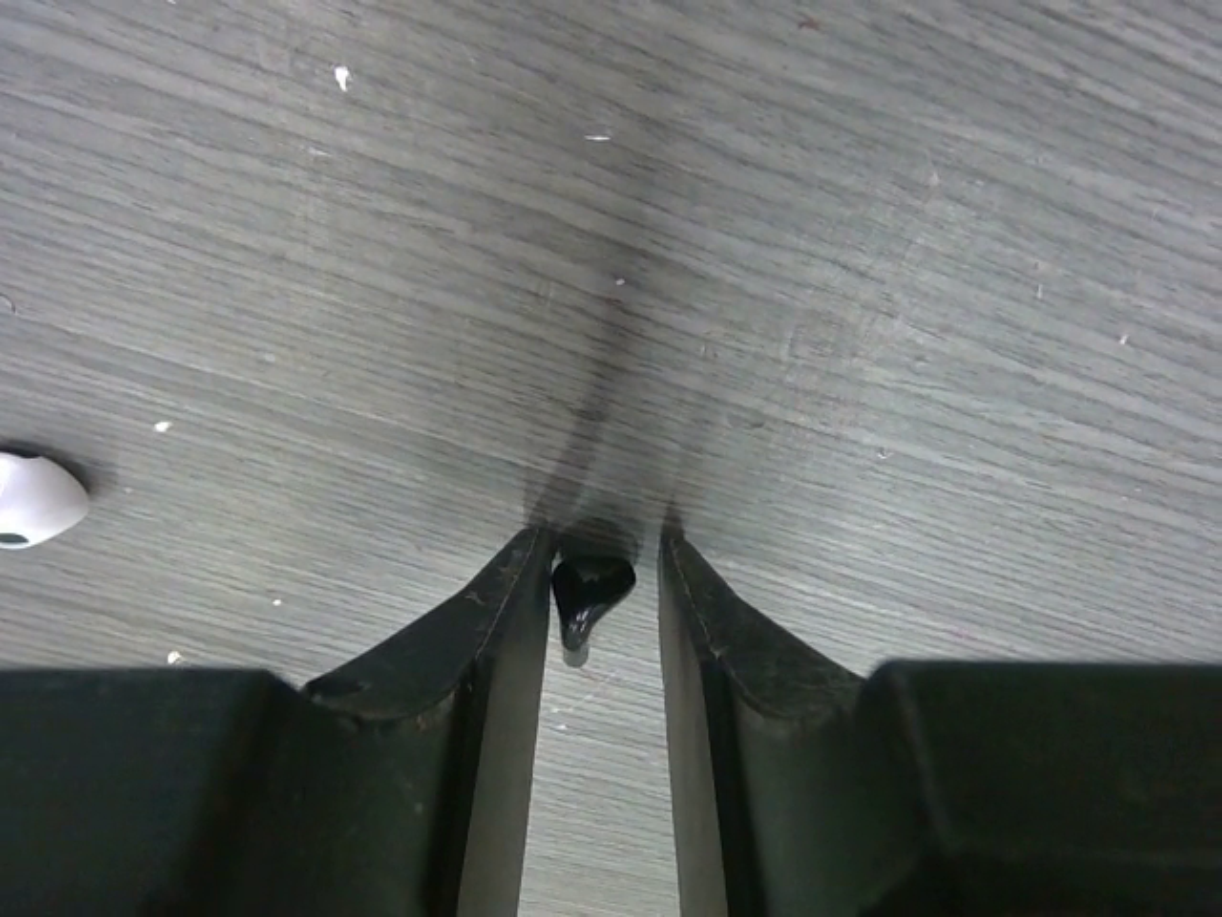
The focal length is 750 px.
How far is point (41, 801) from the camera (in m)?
0.031
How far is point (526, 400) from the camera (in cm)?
13.2
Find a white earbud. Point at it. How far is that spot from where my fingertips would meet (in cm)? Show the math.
Where the fingertips would meet: at (600, 546), depth ≈ 14.9 cm
White earbud: at (44, 501), depth ≈ 13.4 cm
Forward = object depth - fingertip depth = 13.4 - 14.9 = -1.5 cm
Right of the fingertips ≈ -10.1 cm
Down from the fingertips ≈ -1.0 cm
Straight-line distance = √(forward² + right² + down²) = √((-1.5)² + (-10.1)² + (-1.0)²) = 10.3 cm
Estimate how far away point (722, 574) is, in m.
0.153
